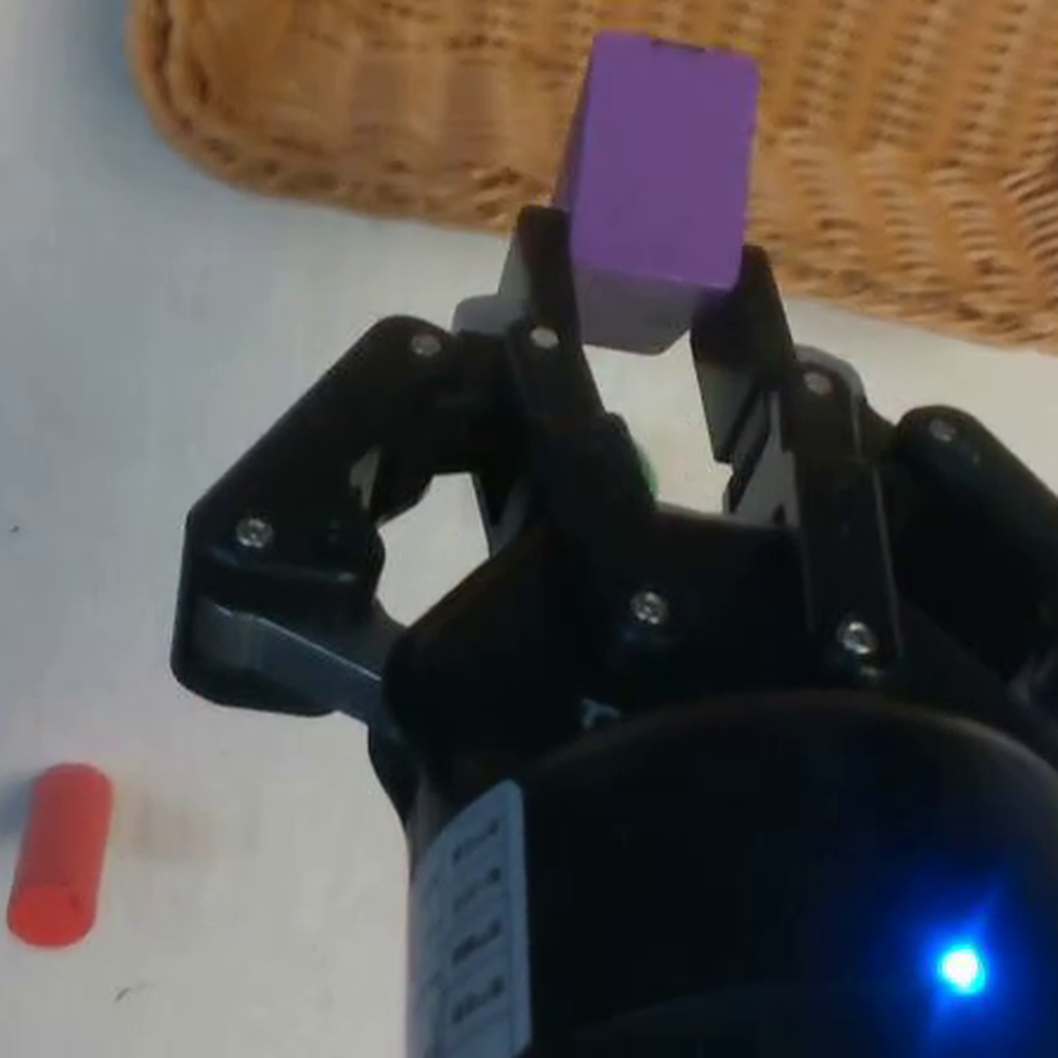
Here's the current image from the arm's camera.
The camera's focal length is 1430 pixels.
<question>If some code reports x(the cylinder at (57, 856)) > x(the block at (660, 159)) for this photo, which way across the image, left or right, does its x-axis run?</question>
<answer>left</answer>
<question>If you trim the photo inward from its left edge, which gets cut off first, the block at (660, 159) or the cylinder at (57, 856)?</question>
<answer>the cylinder</answer>
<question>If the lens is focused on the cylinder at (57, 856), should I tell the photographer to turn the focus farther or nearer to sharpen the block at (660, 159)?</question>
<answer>nearer</answer>
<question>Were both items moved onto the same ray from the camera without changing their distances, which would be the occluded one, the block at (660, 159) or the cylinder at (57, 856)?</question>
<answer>the cylinder</answer>
